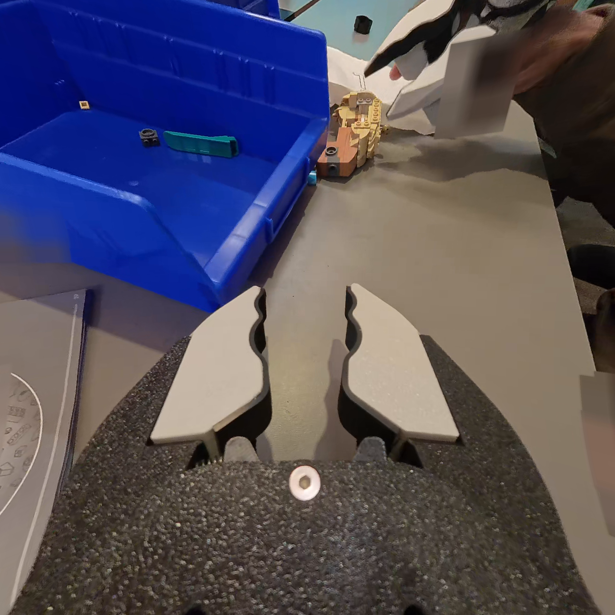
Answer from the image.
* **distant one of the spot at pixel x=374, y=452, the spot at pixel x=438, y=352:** The spot at pixel x=438, y=352.
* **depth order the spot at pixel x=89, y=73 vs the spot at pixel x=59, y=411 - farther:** The spot at pixel x=89, y=73.
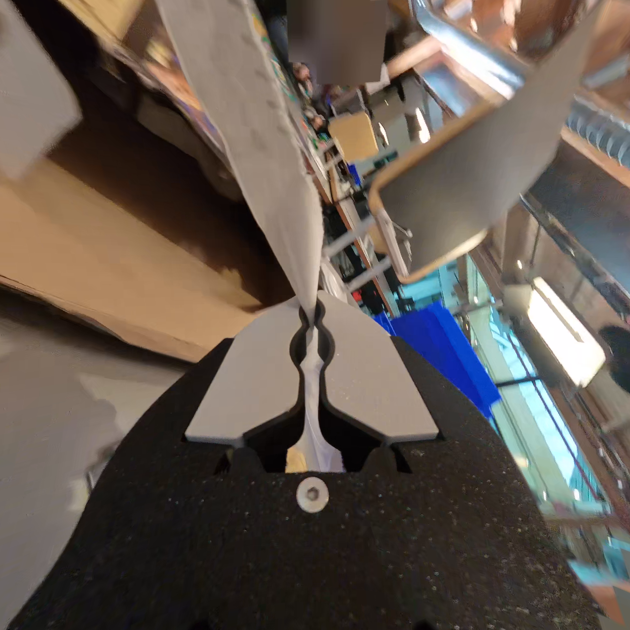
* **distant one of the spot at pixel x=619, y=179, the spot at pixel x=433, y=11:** The spot at pixel x=433, y=11.
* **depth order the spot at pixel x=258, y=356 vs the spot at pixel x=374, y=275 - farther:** The spot at pixel x=374, y=275.
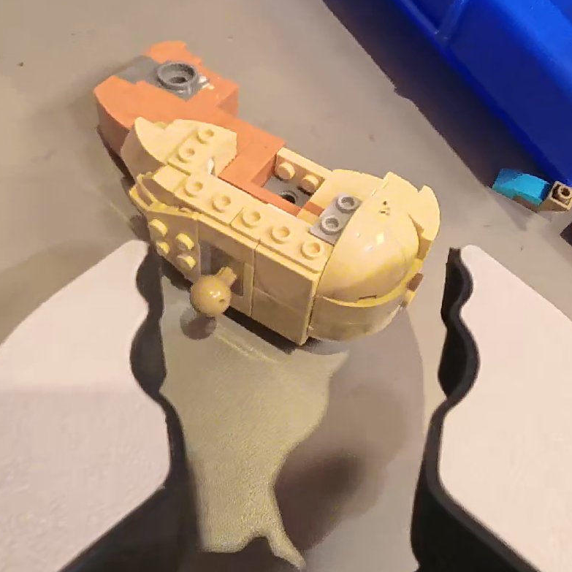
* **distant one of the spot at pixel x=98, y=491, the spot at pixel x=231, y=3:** The spot at pixel x=231, y=3.
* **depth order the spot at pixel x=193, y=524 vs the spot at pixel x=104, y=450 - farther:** The spot at pixel x=193, y=524.
